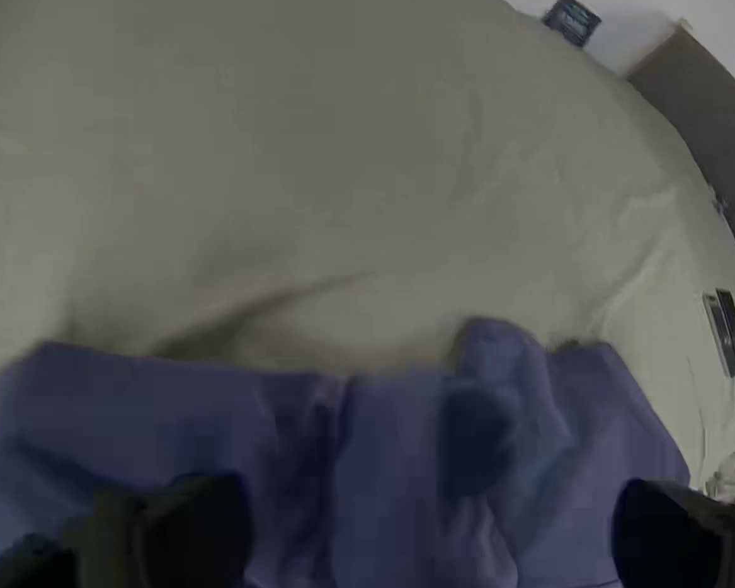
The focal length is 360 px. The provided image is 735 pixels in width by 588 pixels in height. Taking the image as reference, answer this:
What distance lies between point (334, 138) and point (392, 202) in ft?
0.209

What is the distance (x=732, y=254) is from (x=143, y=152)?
867 mm

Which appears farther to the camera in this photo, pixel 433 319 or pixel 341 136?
pixel 341 136

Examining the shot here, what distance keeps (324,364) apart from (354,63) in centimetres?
27.0

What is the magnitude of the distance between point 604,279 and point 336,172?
23.8cm

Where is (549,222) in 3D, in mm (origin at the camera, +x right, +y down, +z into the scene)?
(149, -62, 267)

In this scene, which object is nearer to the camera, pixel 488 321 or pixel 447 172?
pixel 488 321

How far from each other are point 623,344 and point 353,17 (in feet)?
1.468

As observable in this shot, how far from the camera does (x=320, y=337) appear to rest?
0.558 ft

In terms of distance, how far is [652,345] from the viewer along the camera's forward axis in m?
0.257

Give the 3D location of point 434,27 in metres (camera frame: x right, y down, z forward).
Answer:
(0.074, -0.370, 0.401)

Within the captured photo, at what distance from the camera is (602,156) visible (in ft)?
1.227

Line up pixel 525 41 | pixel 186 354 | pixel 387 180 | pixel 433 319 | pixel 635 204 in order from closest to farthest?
1. pixel 186 354
2. pixel 433 319
3. pixel 387 180
4. pixel 635 204
5. pixel 525 41

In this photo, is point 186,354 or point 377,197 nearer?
point 186,354

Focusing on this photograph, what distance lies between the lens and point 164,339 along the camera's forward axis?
147mm

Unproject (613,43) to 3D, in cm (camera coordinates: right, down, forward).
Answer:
(76.4, -87.9, 80.7)

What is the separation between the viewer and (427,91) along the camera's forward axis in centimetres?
29.8

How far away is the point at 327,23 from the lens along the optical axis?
31.7cm

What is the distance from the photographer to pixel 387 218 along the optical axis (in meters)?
0.214

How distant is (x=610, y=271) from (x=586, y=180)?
119 millimetres

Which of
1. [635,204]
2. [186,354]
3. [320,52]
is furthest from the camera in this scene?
[635,204]

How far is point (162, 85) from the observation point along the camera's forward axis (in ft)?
0.695

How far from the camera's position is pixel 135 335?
5.63 inches
